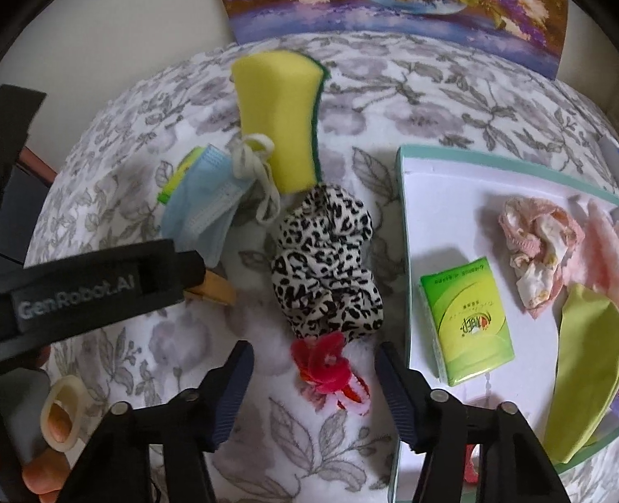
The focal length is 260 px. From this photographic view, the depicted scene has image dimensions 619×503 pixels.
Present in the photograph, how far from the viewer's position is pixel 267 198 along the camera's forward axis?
0.164 m

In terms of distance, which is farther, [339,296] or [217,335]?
[217,335]

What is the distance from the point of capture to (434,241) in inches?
6.09

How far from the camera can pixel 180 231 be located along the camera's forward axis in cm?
14.0

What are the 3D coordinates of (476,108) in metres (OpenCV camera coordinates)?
(0.175, -0.158, 0.196)

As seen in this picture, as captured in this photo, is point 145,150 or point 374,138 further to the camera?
point 145,150

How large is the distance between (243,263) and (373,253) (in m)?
0.091

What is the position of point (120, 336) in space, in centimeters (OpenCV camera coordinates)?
(-17.9, 7.4, 18.0)

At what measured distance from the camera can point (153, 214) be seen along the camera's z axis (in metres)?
0.220

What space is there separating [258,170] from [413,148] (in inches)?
4.10

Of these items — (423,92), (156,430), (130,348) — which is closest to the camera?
(156,430)

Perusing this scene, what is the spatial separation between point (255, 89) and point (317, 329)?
14.0 cm

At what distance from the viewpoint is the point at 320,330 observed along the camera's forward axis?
0.130 metres

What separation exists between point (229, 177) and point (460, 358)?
0.563ft

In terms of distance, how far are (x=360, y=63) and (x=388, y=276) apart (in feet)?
0.808

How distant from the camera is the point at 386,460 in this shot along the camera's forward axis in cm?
11.3

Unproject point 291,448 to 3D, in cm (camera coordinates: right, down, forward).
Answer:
(-1.2, 12.5, 12.6)

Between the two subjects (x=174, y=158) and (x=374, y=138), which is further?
(x=174, y=158)

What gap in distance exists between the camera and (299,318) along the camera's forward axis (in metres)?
0.143

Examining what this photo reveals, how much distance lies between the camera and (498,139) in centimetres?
17.9

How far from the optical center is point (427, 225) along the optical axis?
160 mm

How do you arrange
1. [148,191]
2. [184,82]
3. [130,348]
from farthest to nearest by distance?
[184,82]
[148,191]
[130,348]

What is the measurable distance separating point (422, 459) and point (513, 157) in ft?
0.851
